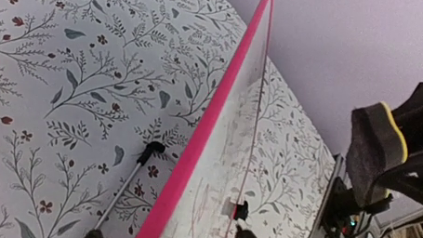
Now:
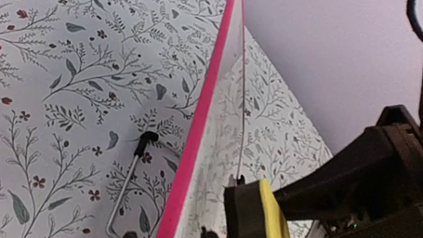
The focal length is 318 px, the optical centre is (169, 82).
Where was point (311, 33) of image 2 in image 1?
[312, 31]
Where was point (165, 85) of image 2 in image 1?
[168, 92]
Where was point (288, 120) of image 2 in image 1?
[289, 120]
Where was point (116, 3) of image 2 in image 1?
[115, 4]
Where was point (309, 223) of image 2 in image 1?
[310, 227]
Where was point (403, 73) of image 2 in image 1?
[403, 74]
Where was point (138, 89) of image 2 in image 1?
[141, 98]
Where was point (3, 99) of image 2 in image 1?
[2, 119]
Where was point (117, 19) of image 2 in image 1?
[117, 21]
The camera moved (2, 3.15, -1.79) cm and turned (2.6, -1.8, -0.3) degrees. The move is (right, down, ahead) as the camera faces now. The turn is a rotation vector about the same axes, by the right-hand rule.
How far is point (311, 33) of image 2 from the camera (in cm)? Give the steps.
Match in image 1: (312, 31)
Lens distortion: too large to triangulate
Estimated depth ≈ 78.1 cm
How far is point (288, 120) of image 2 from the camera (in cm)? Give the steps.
Match in image 1: (289, 120)
Lens distortion: too large to triangulate
Estimated depth ≈ 69.5 cm
